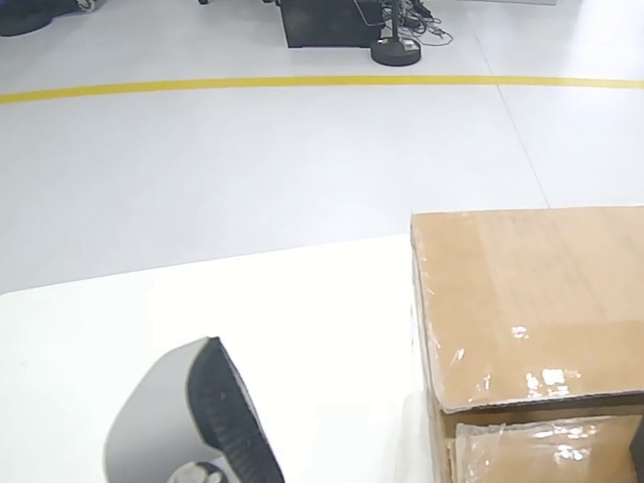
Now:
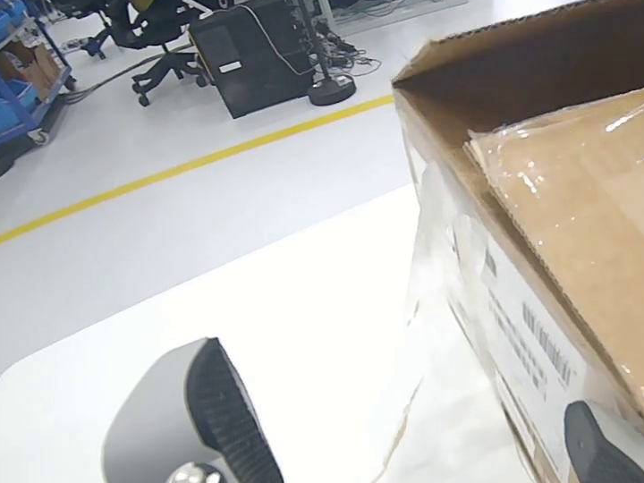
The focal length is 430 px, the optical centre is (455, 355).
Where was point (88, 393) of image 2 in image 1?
[79, 357]
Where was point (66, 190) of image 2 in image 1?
[97, 66]
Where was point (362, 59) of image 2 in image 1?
[435, 29]
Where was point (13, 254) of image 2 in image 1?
[25, 118]
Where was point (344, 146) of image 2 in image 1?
[393, 114]
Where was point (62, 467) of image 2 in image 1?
[35, 435]
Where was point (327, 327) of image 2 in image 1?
[342, 365]
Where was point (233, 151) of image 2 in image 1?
[280, 82]
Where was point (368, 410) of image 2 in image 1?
[363, 474]
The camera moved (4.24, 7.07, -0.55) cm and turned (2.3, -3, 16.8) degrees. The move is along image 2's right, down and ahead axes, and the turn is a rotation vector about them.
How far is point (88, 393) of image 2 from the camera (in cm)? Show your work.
Match in image 1: (79, 357)
Lens distortion: too large to triangulate
Depth ≈ 36.5 cm
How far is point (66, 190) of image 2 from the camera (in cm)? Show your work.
Match in image 1: (97, 66)
Lens distortion: too large to triangulate
Depth ≈ 208.7 cm
